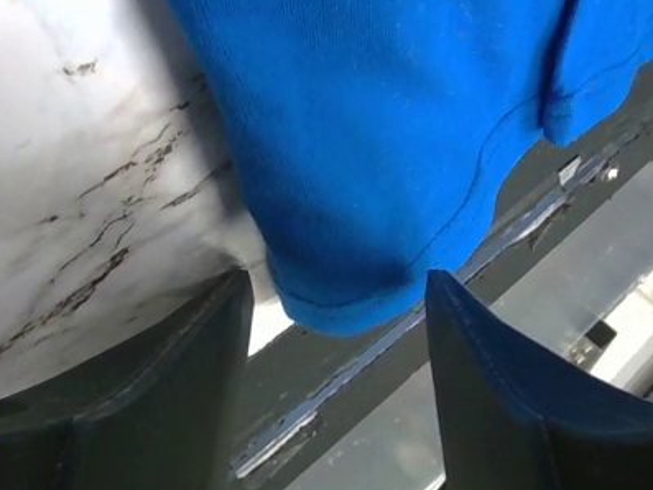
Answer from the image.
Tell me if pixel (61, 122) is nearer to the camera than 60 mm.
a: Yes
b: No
b

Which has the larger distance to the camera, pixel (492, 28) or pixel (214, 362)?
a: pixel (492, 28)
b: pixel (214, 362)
a

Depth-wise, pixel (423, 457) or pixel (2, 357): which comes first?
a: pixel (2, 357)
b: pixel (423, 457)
a

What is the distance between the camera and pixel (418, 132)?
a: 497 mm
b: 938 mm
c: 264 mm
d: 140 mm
d

